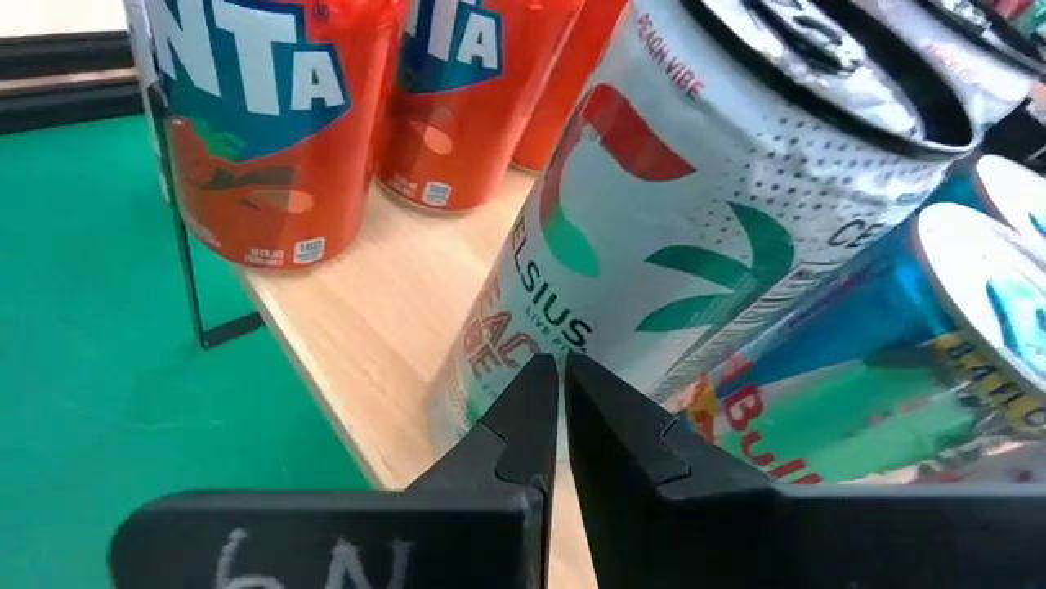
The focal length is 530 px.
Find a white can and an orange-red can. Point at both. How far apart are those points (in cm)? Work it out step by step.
White can: pixel (754, 149), depth ≈ 7.3 cm
Orange-red can: pixel (481, 43), depth ≈ 17.2 cm
Gap across the image ≈ 7.6 cm
Depth gap = 17.2 − 7.3 = 9.9 cm
Distance = √(gap across the image² + depth gap²) = √(7.6² + 9.9²) = 12.5 cm
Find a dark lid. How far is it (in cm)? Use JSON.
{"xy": [814, 48], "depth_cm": 7.5}
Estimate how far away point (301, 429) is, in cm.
31.0
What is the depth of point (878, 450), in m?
0.11
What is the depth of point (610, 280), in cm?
10.0
